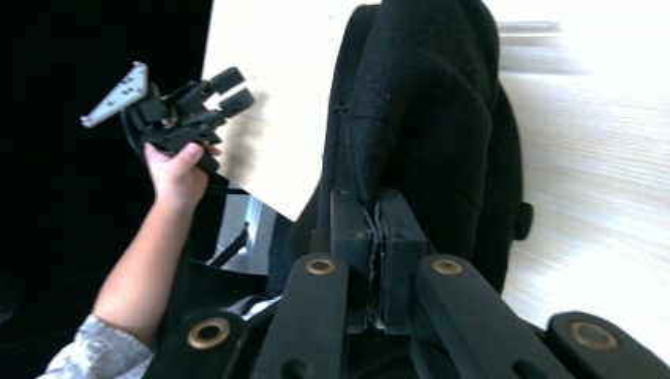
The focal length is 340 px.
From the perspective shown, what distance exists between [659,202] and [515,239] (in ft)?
0.254

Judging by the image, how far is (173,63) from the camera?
1204 millimetres

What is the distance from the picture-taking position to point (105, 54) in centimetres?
106.7

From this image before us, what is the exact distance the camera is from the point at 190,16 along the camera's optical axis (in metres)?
1.186

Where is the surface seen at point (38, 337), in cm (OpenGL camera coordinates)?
(-107.7, -54.0, -124.4)

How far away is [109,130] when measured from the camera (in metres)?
1.147

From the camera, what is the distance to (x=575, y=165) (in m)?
0.216

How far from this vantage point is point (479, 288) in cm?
6.6

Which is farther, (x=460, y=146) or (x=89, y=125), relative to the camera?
(x=89, y=125)

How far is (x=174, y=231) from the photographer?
0.459m

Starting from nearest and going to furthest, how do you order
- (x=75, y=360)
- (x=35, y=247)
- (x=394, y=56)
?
(x=394, y=56) → (x=75, y=360) → (x=35, y=247)

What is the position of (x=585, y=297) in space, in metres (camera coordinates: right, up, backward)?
(0.157, -0.068, -0.212)

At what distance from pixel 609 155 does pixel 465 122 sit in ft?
0.440

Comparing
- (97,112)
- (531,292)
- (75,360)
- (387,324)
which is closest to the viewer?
(387,324)

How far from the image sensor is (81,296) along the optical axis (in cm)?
128.6

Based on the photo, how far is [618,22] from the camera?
201mm

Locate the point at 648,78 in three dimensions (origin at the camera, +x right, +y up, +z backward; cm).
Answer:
(17.7, 6.2, -19.2)

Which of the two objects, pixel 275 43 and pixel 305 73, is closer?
pixel 305 73

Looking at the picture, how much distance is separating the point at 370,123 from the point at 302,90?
31.5 cm

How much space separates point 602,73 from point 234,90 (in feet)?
1.412

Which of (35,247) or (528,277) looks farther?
(35,247)

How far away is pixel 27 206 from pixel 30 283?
0.290m

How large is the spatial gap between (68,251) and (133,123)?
1117mm
